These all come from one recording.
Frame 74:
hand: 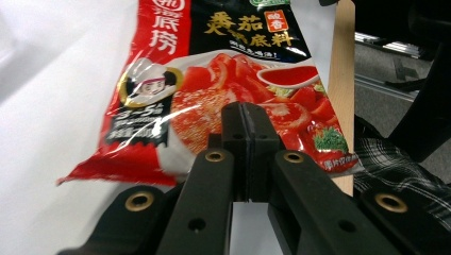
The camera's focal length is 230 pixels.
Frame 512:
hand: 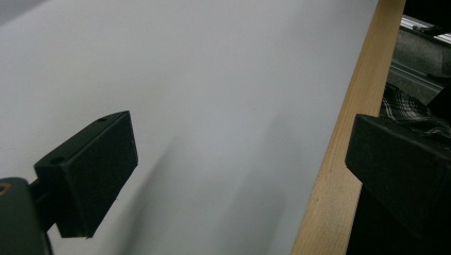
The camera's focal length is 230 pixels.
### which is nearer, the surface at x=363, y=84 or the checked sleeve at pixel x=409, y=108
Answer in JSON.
{"value": "surface at x=363, y=84"}

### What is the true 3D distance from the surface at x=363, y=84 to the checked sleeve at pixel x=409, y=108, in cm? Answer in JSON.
{"value_cm": 19.2}

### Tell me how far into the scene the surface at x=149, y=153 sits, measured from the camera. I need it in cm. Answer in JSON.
{"value_cm": 12.4}

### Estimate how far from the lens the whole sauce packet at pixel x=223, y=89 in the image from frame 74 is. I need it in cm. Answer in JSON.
{"value_cm": 13.4}

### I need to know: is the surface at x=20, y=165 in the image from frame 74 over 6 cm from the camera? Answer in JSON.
{"value": true}

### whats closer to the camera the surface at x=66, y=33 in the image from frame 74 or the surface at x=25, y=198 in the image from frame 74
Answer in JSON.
{"value": "surface at x=25, y=198 in the image from frame 74"}

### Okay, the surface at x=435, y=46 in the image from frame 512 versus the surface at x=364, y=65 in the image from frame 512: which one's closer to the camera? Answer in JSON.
{"value": "surface at x=364, y=65 in the image from frame 512"}

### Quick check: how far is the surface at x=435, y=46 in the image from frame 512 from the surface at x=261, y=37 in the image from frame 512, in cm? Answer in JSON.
{"value_cm": 169.3}

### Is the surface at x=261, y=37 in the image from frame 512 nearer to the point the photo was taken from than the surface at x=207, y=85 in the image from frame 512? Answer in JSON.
{"value": false}

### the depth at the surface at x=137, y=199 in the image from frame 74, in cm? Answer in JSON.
{"value_cm": 6.2}

